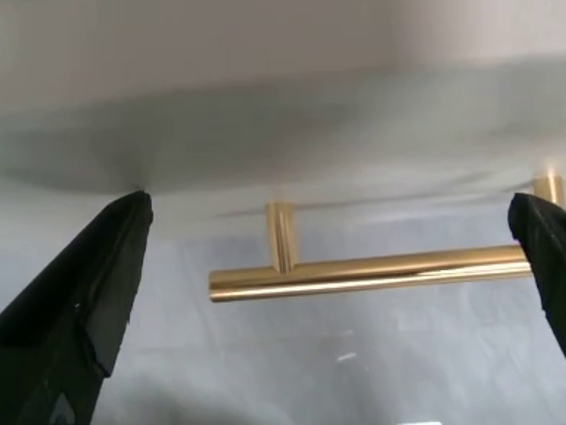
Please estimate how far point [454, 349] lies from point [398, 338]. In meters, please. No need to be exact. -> Approx. 0.03 m
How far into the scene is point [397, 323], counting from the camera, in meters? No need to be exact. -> Approx. 0.24 m
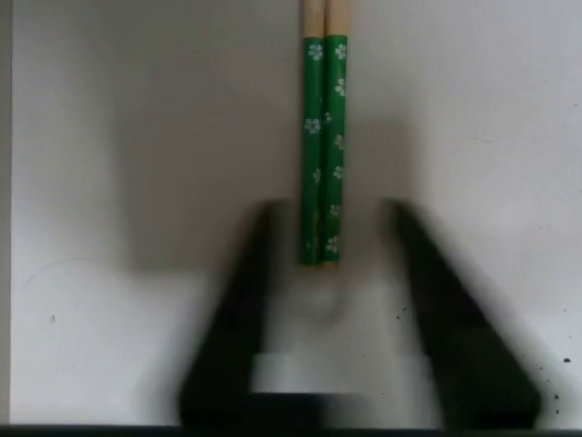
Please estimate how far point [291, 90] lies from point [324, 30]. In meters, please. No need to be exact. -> Approx. 0.02 m
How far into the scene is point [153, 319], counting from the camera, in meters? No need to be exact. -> Approx. 0.15 m
